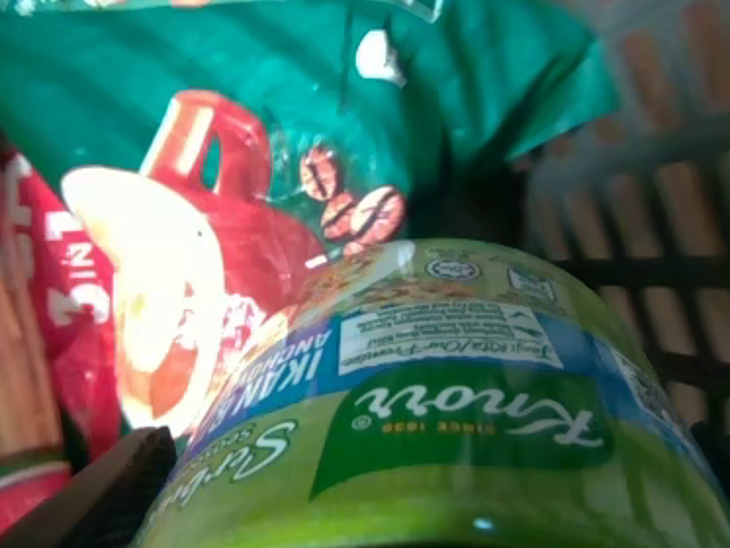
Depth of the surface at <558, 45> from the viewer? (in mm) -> 159 mm
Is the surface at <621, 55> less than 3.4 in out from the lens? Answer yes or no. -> no
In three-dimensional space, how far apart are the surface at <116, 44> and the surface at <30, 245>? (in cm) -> 5.6 cm
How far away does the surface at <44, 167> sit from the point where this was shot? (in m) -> 0.149 m
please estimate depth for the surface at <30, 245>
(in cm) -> 16.6 cm
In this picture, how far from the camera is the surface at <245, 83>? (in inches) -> 5.4 in
